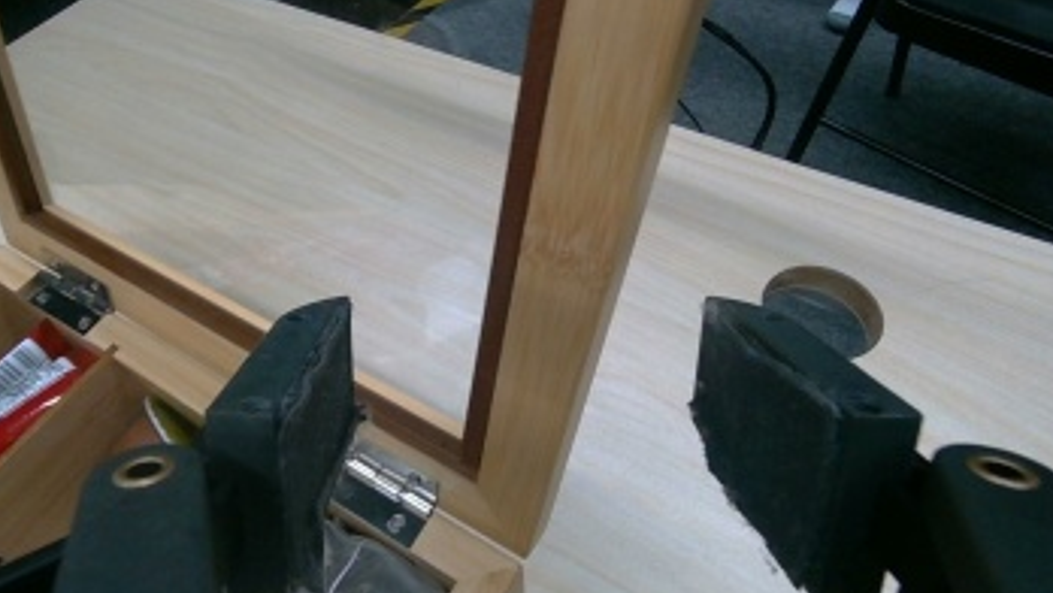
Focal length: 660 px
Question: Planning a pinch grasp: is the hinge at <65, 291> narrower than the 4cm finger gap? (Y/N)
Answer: Y

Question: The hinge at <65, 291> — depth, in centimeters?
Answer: 23.6cm

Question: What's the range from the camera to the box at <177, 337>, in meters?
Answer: 0.212m

